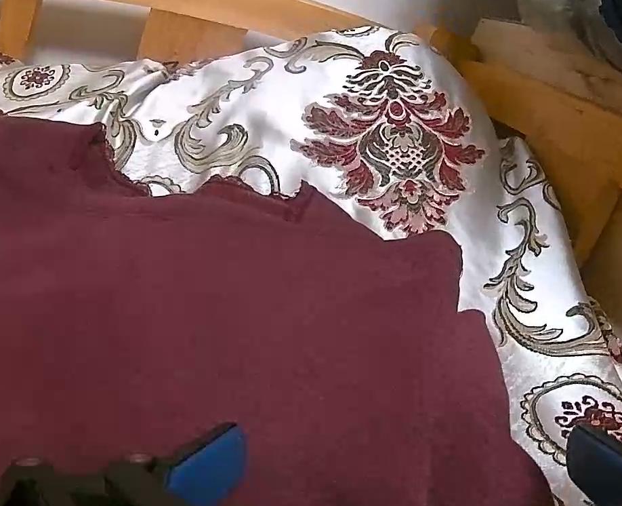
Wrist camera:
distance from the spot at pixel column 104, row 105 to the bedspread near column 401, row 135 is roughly 24.8cm
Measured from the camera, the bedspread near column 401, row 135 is 38.5cm away.
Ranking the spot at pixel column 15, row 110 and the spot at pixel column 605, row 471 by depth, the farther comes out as the spot at pixel column 15, row 110.
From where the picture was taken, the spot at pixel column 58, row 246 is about 24.6cm away.
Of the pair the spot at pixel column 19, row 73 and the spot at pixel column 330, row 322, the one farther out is the spot at pixel column 19, row 73.
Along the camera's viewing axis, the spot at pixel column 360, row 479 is 15.0cm out.
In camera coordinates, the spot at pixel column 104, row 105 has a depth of 39.0cm.
